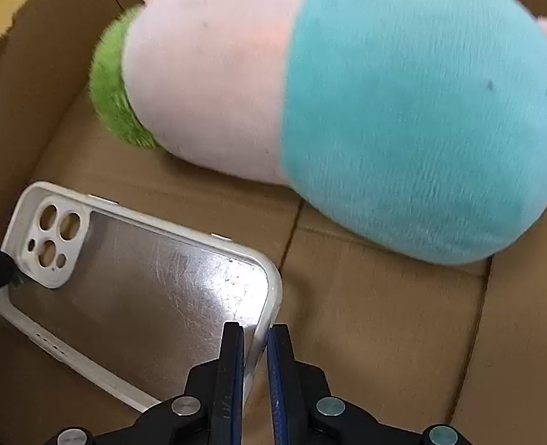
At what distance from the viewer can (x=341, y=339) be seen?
0.142m

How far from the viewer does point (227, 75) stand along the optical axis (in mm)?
103

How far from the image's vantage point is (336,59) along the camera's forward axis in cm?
8.9

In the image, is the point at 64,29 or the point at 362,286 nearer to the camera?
the point at 362,286

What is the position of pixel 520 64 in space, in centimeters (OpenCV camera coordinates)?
(6.6, -4.2, 7.4)

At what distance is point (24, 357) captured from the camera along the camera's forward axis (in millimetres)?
150

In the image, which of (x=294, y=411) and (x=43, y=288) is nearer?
(x=294, y=411)

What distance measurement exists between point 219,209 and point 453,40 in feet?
0.403

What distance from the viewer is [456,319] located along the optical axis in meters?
0.138

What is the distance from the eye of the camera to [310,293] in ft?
0.493

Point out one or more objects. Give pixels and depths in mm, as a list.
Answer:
- case (147, 280): 142 mm

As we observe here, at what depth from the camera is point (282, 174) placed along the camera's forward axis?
12.7 centimetres

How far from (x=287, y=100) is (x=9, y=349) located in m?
0.187

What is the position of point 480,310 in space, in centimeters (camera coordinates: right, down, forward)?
(9.1, 3.7, 13.8)

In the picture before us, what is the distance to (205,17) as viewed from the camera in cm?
10.2

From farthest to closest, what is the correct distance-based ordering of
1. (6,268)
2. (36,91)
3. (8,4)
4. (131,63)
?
(8,4)
(36,91)
(6,268)
(131,63)

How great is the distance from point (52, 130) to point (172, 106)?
0.140m
